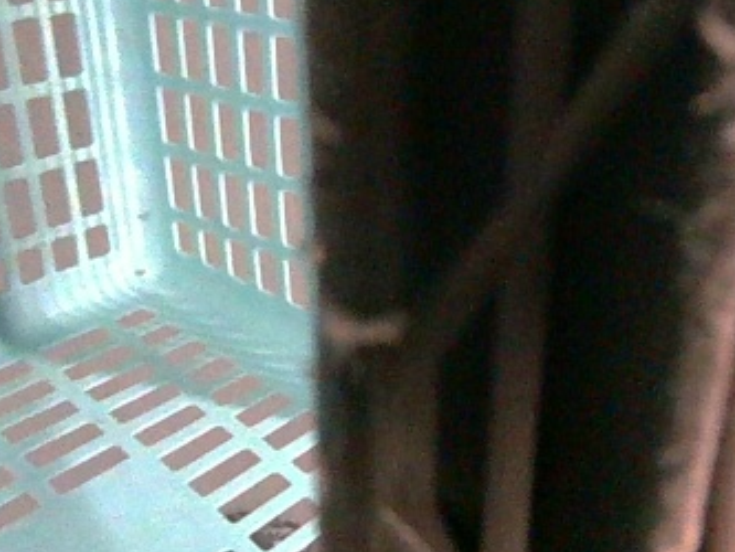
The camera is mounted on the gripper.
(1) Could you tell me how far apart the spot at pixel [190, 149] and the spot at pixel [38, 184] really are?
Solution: ~54 mm
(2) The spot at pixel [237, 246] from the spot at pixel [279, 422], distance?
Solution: ~70 mm
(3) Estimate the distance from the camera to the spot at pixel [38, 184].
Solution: ~330 mm
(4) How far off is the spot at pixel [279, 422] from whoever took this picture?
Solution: ~304 mm
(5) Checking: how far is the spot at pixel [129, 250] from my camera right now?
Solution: ~358 mm
